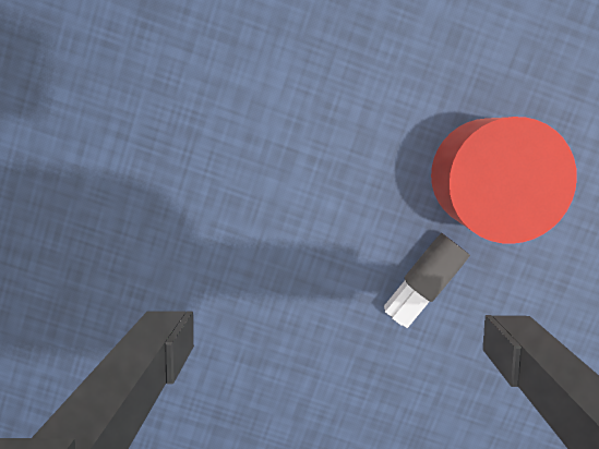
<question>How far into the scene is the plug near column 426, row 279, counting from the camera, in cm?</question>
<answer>20.6 cm</answer>
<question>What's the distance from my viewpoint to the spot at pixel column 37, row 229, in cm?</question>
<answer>22.3 cm</answer>
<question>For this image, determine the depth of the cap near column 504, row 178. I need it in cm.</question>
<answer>18.0 cm</answer>
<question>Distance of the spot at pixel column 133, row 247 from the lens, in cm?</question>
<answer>22.3 cm</answer>
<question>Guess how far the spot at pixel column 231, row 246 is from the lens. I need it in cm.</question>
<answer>22.1 cm</answer>
